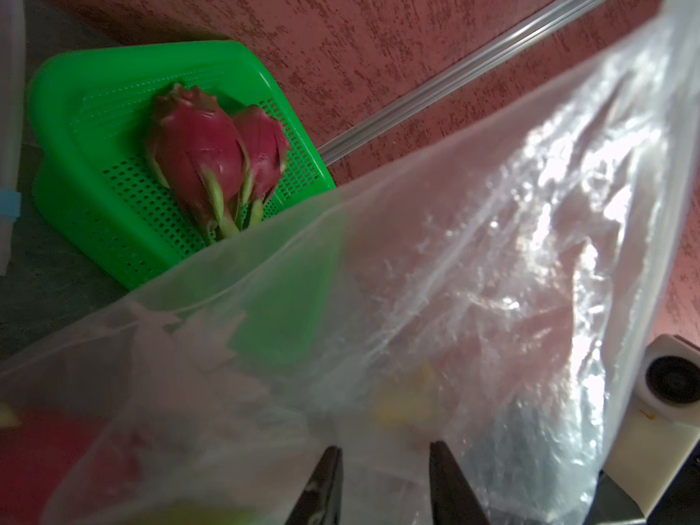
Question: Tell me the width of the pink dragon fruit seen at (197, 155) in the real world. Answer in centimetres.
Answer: Something like 8.6 cm.

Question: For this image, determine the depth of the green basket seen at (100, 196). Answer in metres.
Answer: It's roughly 0.188 m from the lens.

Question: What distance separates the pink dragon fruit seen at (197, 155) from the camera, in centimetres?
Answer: It's roughly 30.3 cm from the lens.

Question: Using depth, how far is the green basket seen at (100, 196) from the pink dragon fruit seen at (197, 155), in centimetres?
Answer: About 13.3 cm, straight-line.

